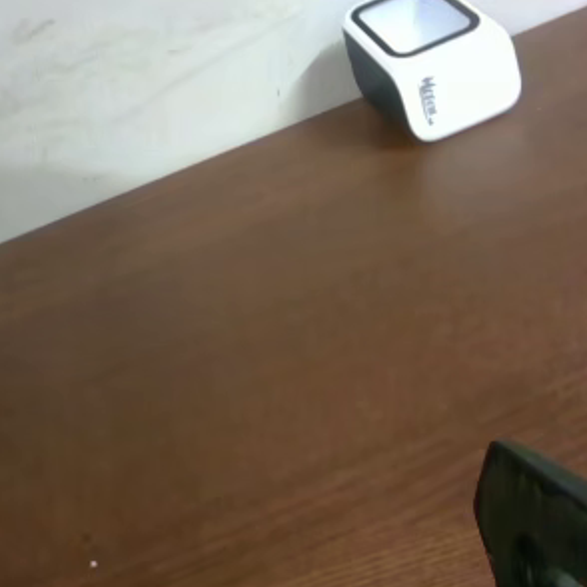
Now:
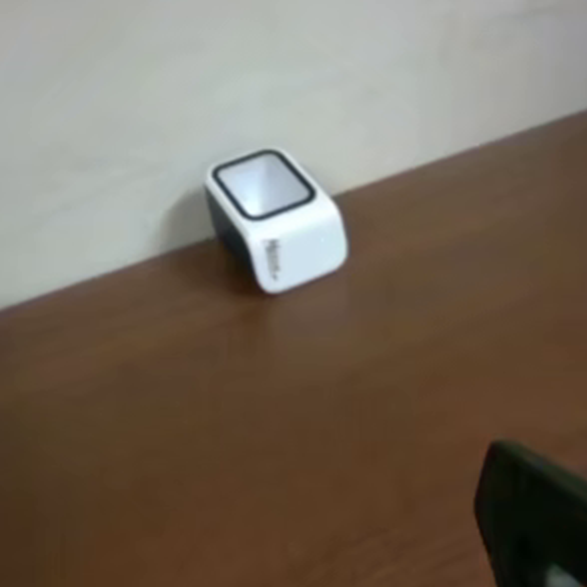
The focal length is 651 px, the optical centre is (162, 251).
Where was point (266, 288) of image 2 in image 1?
[421, 136]
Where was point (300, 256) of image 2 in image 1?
[461, 96]
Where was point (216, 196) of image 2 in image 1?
[357, 39]
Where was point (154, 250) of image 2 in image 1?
[292, 118]
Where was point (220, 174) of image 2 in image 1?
[361, 16]
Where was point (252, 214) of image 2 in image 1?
[401, 51]
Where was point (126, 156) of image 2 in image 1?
[252, 10]
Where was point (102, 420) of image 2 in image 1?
[238, 279]
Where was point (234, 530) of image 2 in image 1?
[394, 376]
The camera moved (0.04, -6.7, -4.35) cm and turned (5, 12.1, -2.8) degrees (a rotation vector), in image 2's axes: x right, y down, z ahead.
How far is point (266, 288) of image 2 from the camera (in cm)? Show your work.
Match in image 1: (421, 136)
Lens distortion: small
Without the rotation = (421, 136) rotated by (-5, -12.1, 2.8) degrees = (274, 208)
Disparity in y = 208 − 288 = -80 px
Pixels from centre = 208 − 251 = -43 px
Depth = (focal length × move down − pixels from centre × move ahead) ÷ disparity = (651 × (-6.7) − (-43) × (-4.35)) ÷ (-80) = (-4361.7 − 187.05) ÷ (-80) = -4548.75 ÷ (-80) = 56.9 cm
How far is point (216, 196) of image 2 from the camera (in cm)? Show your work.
Match in image 1: (357, 39)
Lens distortion: small
Without the rotation = (357, 39) rotated by (-5, -12.1, 2.8) degrees = (219, 113)
Disparity in y = 113 − 196 = -83 px
Pixels from centre = 113 − 251 = -138 px
Depth = (focal length × move down − pixels from centre × move ahead) ÷ disparity = (651 × (-6.7) − (-138) × (-4.35)) ÷ (-83) = (-4361.7 − 600.3) ÷ (-83) = -4962 ÷ (-83) = 59.8 cm
